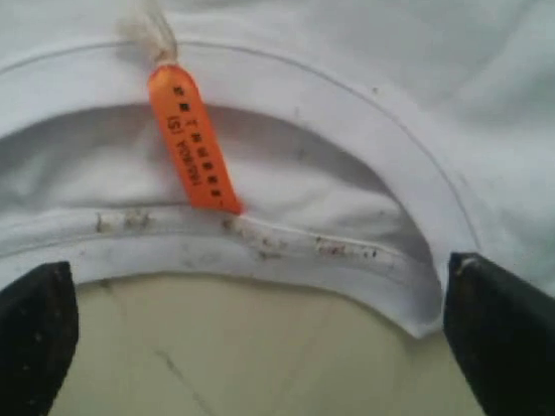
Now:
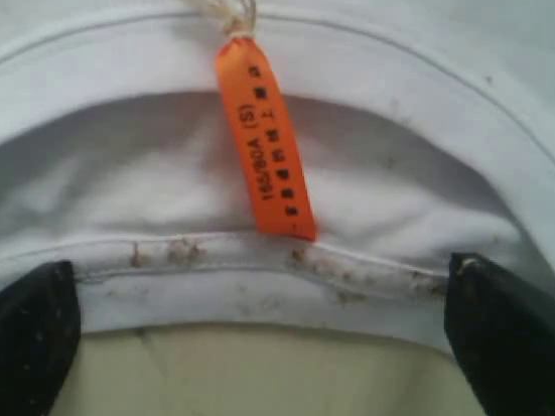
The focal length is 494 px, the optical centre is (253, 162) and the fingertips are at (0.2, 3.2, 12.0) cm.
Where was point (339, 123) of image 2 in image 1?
[257, 124]
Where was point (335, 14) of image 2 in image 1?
[249, 41]
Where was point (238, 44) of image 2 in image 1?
[164, 71]
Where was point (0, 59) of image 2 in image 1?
out of view
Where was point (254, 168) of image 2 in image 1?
[183, 162]
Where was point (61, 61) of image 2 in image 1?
[28, 82]
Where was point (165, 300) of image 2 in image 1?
[125, 257]
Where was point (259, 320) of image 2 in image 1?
[200, 271]
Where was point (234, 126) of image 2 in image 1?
[164, 132]
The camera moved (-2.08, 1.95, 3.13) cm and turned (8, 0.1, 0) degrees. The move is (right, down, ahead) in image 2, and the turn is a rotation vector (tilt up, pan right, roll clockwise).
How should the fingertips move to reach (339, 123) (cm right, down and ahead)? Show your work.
Same point in image 1: (257, 124)
Lens distortion: small
Corrected for the turn = (257, 124) rotated by (-8, -0.1, 0) degrees = (256, 193)
Disparity in x = 256 − 339 = -83 px
Pixels from centre = 256 − 253 = 3 px
Depth = (focal length × move right − pixels from centre × move ahead) ÷ disparity = (494 × (-2.08) − 3 × 3.13) ÷ (-83) = (-1027.52 − 9.39) ÷ (-83) = -1036.91 ÷ (-83) = 12.5 cm
Right of the camera = (x − centre x) × depth ÷ focal length = (339 − 253) × 12.5 ÷ 494 = 2.2 cm
Down from the camera = (y − centre y) × depth ÷ focal length = (123 − 162) × 12.5 ÷ 494 = -1.0 cm
Offset = (right, down, depth) − fingertips = (2.2, -1.0, 12.5) − (0.2, 3.2, 12.0) = (2.0, -4.2, 0.5) cm
If I closed now, would that point be between the fingertips? no
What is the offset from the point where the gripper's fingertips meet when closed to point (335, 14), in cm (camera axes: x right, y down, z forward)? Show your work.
Same point in image 1: (249, 41)
Lens distortion: small
Corrected for the turn = (249, 41) rotated by (-8, -0.1, 0) degrees = (248, 112)
Disparity in y = 112 − 14 = 98 px
Pixels from centre = 112 − 162 = -50 px
Depth = (focal length × move down − pixels from centre × move ahead) ÷ disparity = (494 × 1.95 − (-50) × 3.13) ÷ 98 = (963.3 − (-156.5)) ÷ 98 = 1119.8 ÷ 98 = 11.4 cm
Right of the camera = (x − centre x) × depth ÷ focal length = (335 − 253) × 11.4 ÷ 494 = 1.9 cm
Down from the camera = (y − centre y) × depth ÷ focal length = (14 − 162) × 11.4 ÷ 494 = -3.4 cm
Offset = (right, down, depth) − fingertips = (1.9, -3.4, 11.4) − (0.2, 3.2, 12.0) = (1.7, -6.6, -0.6) cm
If I closed now, would that point be between the fingertips? no
